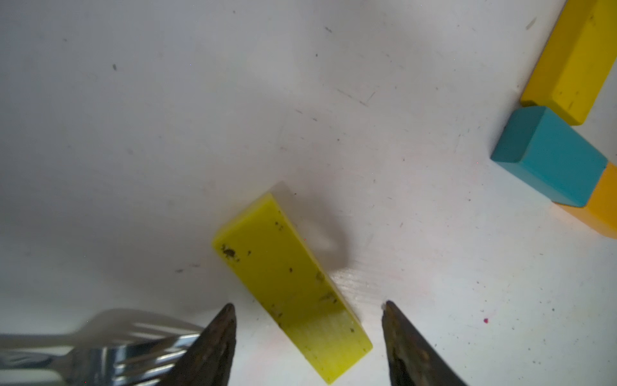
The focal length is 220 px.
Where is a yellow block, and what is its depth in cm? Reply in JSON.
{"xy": [260, 245], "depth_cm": 8.5}
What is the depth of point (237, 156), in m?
0.092
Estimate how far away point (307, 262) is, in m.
0.090
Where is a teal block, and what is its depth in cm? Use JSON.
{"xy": [543, 151], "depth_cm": 10.9}
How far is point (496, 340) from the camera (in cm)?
14.6
